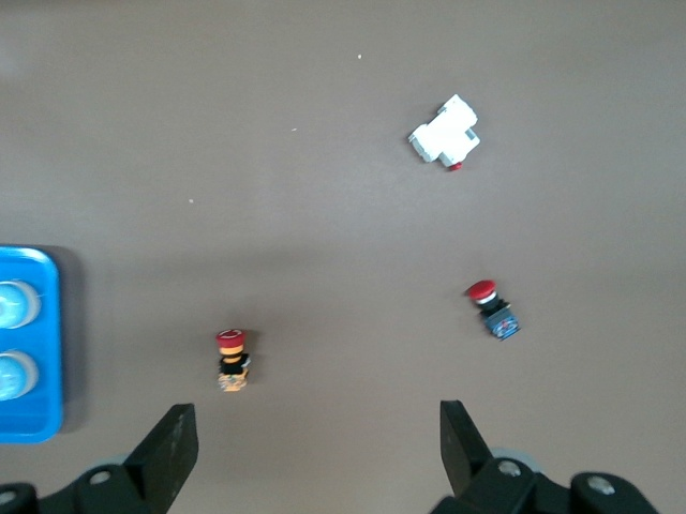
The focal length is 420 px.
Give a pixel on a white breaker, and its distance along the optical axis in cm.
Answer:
(445,132), 51.9 centimeters
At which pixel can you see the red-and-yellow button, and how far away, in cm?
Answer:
(232,359), 54.9 centimeters
